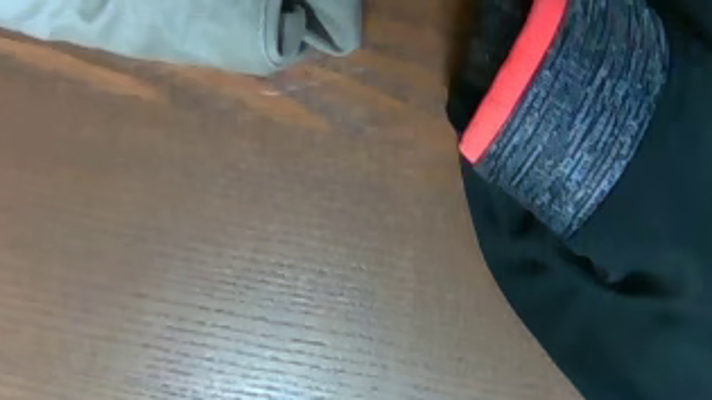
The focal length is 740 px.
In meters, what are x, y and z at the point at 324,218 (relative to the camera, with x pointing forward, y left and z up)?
(0.278, 0.011, -0.007)

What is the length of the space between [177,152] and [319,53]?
0.063m

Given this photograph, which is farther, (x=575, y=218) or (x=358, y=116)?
(x=358, y=116)

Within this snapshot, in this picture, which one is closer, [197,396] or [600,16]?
[600,16]

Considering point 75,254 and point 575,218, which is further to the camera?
point 75,254

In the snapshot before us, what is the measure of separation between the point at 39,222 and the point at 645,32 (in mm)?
225

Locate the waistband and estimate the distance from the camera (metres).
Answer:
(572, 96), 0.232 metres

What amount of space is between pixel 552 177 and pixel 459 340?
0.076m

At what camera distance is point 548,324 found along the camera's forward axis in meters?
0.276

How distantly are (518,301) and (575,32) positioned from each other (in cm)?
10.3

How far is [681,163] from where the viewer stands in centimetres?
26.4

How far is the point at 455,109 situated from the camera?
0.894 ft

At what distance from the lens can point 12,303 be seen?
0.282 metres

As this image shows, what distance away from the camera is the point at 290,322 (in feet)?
0.919

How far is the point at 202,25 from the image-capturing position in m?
0.240

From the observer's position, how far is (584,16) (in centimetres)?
22.9

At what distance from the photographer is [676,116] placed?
264mm

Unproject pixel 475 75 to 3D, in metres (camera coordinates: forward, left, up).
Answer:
(0.268, -0.044, 0.044)
